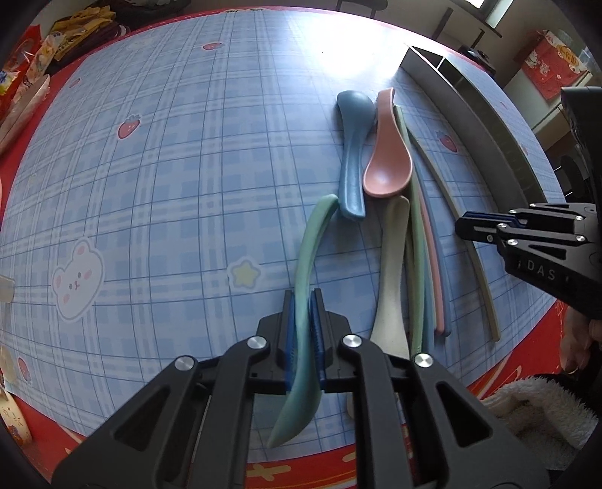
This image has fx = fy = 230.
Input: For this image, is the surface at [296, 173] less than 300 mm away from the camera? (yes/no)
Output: Yes
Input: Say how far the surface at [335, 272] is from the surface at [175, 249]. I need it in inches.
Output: Roughly 4.0 in in a straight line.
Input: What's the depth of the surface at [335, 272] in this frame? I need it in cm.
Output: The surface at [335, 272] sits about 14.1 cm away.
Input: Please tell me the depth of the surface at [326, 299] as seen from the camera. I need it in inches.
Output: Depth: 5.3 in.
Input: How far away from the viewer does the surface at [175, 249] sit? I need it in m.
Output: It's about 0.130 m away.
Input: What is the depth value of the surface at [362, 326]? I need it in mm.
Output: Roughly 133 mm.
